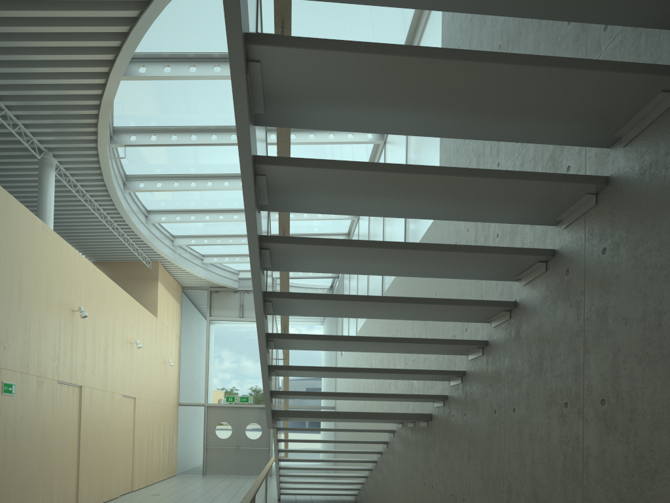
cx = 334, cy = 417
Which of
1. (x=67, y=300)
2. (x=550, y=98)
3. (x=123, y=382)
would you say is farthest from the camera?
(x=123, y=382)

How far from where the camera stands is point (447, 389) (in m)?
4.80

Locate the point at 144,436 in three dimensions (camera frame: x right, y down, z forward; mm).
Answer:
(-4401, 427, 12871)

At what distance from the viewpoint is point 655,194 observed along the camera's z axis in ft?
6.81

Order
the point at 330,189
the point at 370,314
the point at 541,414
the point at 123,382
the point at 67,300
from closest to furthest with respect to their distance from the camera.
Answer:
the point at 330,189 < the point at 541,414 < the point at 370,314 < the point at 67,300 < the point at 123,382

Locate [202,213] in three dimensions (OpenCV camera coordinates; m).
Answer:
(-2.82, -4.34, 11.83)

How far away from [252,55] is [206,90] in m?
6.62

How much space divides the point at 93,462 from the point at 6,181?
4.72m

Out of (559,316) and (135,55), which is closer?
(559,316)

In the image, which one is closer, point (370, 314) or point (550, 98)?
point (550, 98)

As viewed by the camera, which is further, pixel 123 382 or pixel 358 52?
pixel 123 382

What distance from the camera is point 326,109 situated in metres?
2.15

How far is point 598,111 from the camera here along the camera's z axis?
6.96 ft

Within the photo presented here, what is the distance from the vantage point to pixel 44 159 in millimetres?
7851

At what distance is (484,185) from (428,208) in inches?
12.9

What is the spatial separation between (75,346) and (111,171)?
280 cm

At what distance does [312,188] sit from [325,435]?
1465 centimetres

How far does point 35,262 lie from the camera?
23.8 ft

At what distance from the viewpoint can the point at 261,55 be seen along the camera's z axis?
185cm

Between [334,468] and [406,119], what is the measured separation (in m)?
7.09

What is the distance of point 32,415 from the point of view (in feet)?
23.8

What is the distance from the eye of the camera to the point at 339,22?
20.6 ft

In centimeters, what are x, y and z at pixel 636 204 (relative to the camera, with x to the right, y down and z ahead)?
(119, -84, 219)
